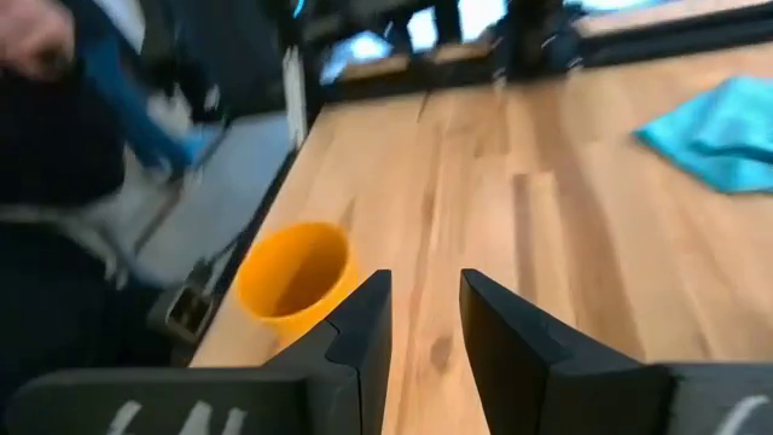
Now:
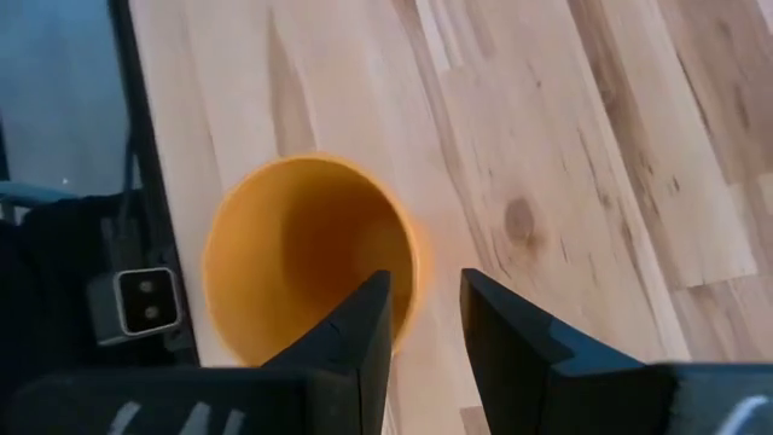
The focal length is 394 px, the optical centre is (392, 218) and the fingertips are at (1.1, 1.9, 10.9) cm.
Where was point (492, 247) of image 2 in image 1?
[416, 365]
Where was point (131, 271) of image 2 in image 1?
[193, 288]
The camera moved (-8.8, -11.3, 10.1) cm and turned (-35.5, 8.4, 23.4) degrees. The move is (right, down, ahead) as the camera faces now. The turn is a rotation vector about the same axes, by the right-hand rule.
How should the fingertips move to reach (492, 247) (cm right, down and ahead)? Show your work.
Match in image 1: (416, 365)
Lens distortion: small
Without the rotation = (416, 365) rotated by (35.5, -8.4, -23.4) degrees = (363, 109)
Disparity in y = 109 - 247 = -138 px
Pixels from centre = 109 - 218 = -109 px
Depth = (focal length × move down - pixels from centre × move ahead) / disparity = (394 × (-11.3) - (-109) × 10.1) / (-138) = (-4452.2 - (-1100.9)) / (-138) = -3351.3 / (-138) = 24.3 cm
Right of the camera = (x - centre x) × depth / focal length = (492 - 392) × 24.3 / 394 = 6.2 cm
Down from the camera = (y - centre y) × depth / focal length = (247 - 218) × 24.3 / 394 = 1.8 cm
Offset = (right, down, depth) - fingertips = (6.2, 1.8, 24.3) - (1.1, 1.9, 10.9) = (5.1, -0.1, 13.4) cm
Between the fingers? no
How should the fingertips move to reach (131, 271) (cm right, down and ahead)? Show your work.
Match in image 1: (193, 288)
Lens distortion: small
Without the rotation = (193, 288) rotated by (35.5, -8.4, -23.4) degrees = (107, 134)
Disparity in y = 134 - 271 = -137 px
Pixels from centre = 134 - 218 = -84 px
Depth = (focal length × move down - pixels from centre × move ahead) / disparity = (394 × (-11.3) - (-84) × 10.1) / (-137) = (-4452.2 - (-848.4)) / (-137) = -3603.8 / (-137) = 26.3 cm
Right of the camera ≈ -17.7 cm
Down from the camera ≈ 3.6 cm
Offset = (right, down, depth) - fingertips = (-17.7, 3.6, 26.3) - (1.1, 1.9, 10.9) = (-18.8, 1.7, 15.4) cm
Between the fingers? no
